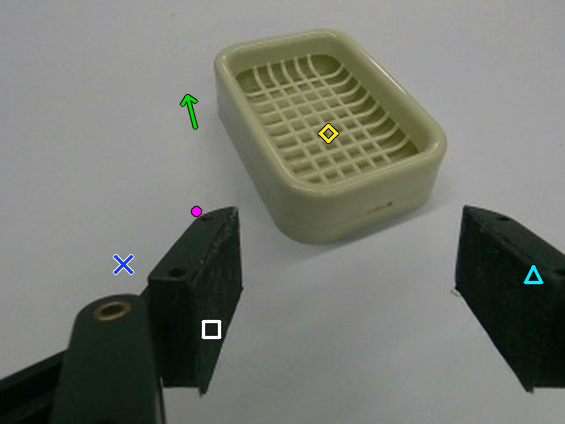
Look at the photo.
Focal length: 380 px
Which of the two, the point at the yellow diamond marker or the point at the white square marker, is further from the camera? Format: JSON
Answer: {"estimate": "point at the yellow diamond marker"}
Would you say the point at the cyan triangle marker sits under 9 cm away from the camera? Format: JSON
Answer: {"estimate": true}
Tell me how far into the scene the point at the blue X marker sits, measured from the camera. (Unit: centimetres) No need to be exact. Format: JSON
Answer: {"estimate_cm": 17}
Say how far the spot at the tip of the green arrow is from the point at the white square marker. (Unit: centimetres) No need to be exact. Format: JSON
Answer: {"estimate_cm": 19}
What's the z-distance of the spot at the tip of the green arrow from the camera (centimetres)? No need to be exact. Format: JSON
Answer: {"estimate_cm": 24}
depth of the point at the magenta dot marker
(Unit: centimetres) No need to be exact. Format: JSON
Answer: {"estimate_cm": 19}
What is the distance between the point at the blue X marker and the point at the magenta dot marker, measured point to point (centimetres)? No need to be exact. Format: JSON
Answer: {"estimate_cm": 4}
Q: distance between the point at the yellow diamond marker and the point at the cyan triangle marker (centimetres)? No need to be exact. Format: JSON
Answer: {"estimate_cm": 14}
